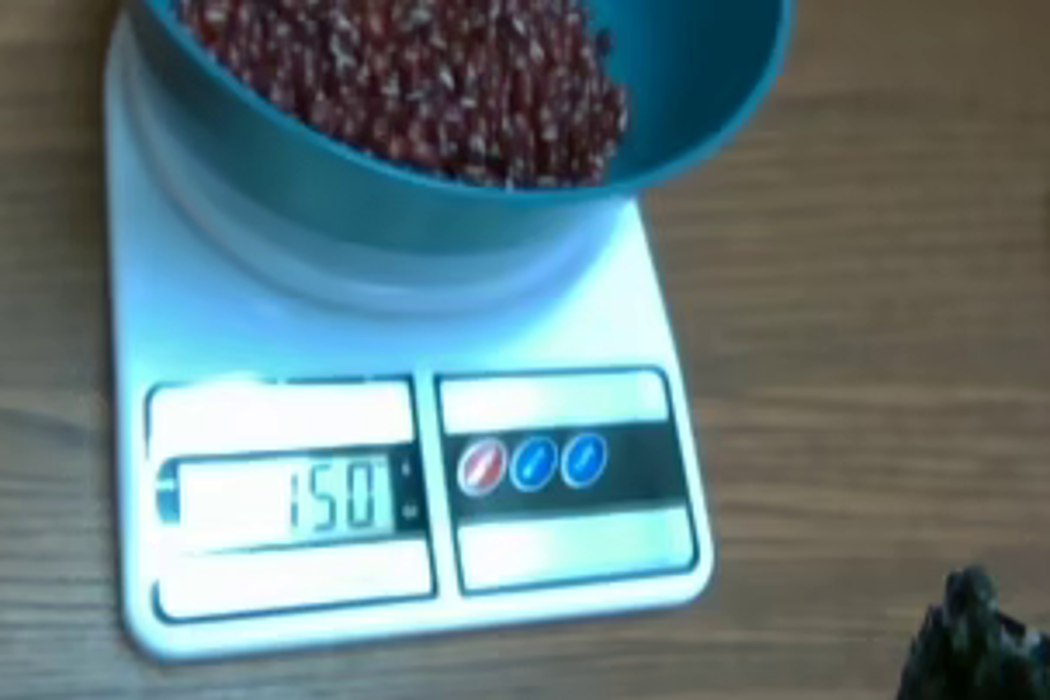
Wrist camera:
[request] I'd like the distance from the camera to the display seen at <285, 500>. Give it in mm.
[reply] It's 272 mm away.
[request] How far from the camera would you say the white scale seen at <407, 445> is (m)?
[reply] That's 0.284 m.
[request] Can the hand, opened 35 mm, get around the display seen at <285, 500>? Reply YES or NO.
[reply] YES
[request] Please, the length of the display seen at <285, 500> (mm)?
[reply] It measures roughly 51 mm.
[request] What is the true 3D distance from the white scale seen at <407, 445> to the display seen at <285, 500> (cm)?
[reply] Straight line: 3.4 cm.
